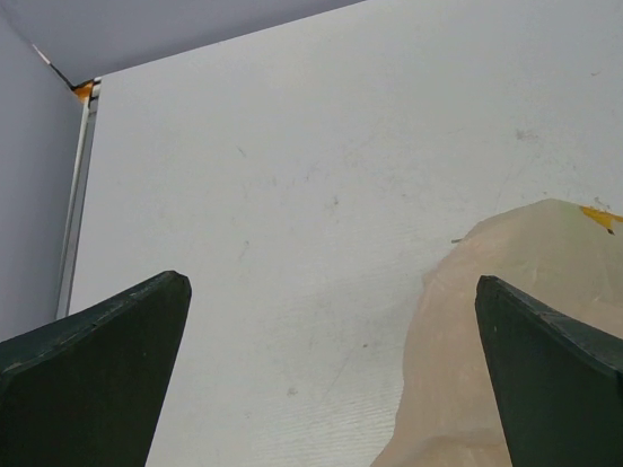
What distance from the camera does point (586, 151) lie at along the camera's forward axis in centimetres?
43.3

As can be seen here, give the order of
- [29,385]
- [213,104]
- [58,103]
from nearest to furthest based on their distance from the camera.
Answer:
[29,385], [213,104], [58,103]

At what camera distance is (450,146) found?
0.477 m

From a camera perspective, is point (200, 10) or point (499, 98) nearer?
point (499, 98)

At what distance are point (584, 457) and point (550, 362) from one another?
0.018 metres

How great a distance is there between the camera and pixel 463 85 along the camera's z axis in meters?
0.506

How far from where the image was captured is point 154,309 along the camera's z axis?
0.128 metres

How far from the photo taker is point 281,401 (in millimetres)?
412

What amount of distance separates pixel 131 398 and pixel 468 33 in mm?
542

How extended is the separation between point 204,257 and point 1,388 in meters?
0.429

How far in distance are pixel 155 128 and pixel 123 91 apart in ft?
0.301

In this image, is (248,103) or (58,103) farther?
(58,103)

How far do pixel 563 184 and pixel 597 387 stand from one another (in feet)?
1.321

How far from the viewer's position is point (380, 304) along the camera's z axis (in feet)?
1.393

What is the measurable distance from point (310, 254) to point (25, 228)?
0.331 m

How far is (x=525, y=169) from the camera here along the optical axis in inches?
17.41

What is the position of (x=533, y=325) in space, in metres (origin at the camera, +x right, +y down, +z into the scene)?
(0.047, 0.019, 0.100)

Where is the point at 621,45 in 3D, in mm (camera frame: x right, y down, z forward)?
(318, -193, 474)

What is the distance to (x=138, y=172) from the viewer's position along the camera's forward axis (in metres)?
0.576

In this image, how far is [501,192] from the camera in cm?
43.9

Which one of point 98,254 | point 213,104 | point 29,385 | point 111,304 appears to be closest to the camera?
point 29,385

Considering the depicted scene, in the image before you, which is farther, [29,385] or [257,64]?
[257,64]

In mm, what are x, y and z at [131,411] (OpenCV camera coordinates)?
(-41, 41, 115)
